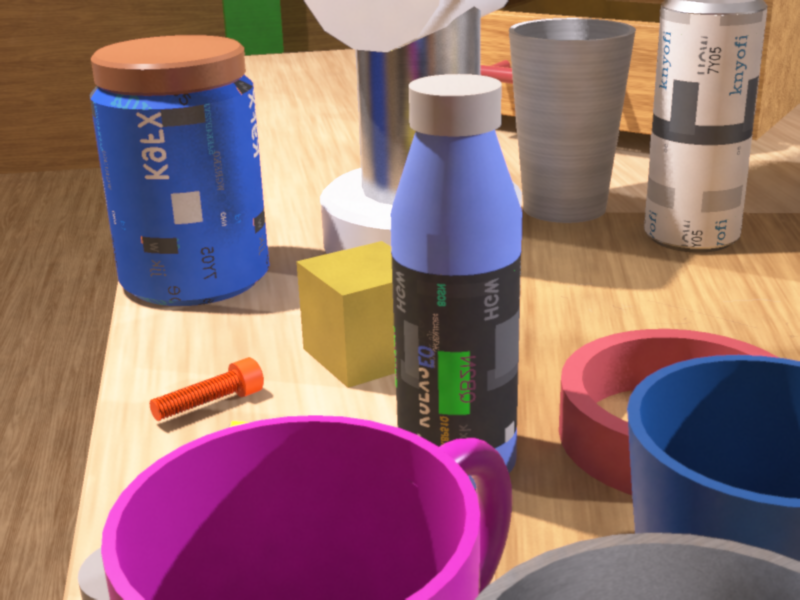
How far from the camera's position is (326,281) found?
444 mm

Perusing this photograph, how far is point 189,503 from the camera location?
0.851ft

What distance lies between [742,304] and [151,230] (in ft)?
0.96

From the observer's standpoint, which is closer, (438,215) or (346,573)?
(346,573)

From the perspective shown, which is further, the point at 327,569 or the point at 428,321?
the point at 428,321

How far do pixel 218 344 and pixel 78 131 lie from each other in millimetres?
2936

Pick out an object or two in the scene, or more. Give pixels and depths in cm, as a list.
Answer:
- cup (568,112): 58.3 cm
- bottle (457,269): 33.8 cm

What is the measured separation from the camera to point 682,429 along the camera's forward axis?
277 mm

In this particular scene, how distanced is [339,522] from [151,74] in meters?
0.28

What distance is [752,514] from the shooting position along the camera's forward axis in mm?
220

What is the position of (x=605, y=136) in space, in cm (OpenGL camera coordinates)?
(11.9, 9.5, -59.7)

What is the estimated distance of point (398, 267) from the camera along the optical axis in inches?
13.80

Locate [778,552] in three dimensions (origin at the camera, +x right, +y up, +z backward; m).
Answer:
(0.082, -0.055, -0.223)

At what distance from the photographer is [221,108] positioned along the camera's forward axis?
1.622ft

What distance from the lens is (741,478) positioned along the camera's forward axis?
285 mm

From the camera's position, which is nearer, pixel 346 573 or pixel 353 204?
pixel 346 573

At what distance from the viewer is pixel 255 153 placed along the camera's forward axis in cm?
52.6

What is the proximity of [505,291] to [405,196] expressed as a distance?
0.05 meters
